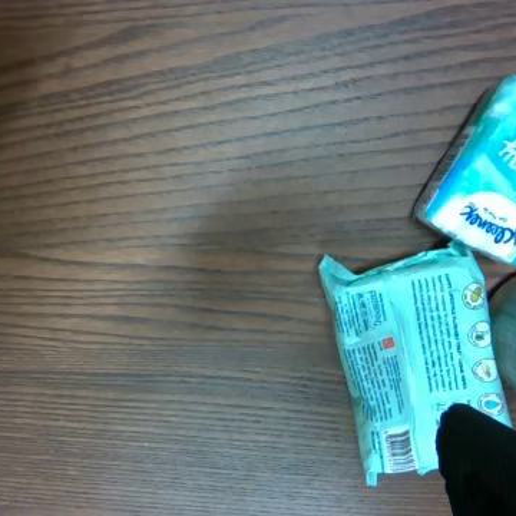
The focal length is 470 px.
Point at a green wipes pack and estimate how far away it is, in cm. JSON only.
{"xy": [410, 308], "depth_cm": 21.9}
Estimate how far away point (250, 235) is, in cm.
25.2
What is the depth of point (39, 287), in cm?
27.0
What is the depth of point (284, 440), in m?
0.26
